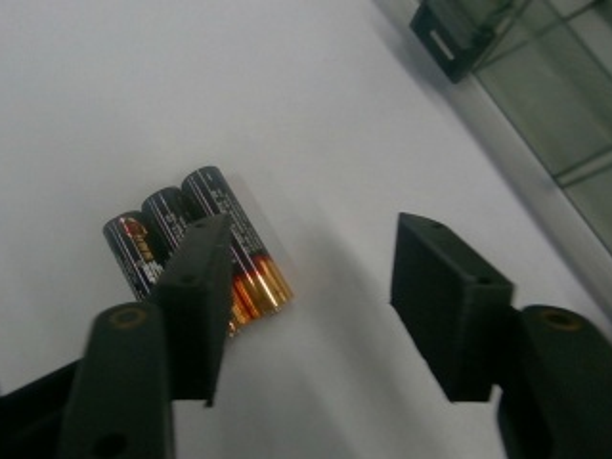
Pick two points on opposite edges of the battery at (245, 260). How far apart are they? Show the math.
Actual span ≈ 4.9 cm
Opposite edges: (192, 172), (275, 310)
Apparent span = √((275 − 192)² + (310 − 172)²) = 161 px
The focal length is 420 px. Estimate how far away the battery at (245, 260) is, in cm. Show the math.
Depth = focal length × actual span ÷ apparent span = 420 × 4.9 ÷ 161 = 12.8 cm
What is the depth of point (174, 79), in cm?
15.1
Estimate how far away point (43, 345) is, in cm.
13.5
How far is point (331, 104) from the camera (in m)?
0.147
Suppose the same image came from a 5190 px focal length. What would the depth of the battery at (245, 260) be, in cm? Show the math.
Depth = focal length × actual span ÷ apparent span = 5190 × 4.9 ÷ 161 = 158.0 cm
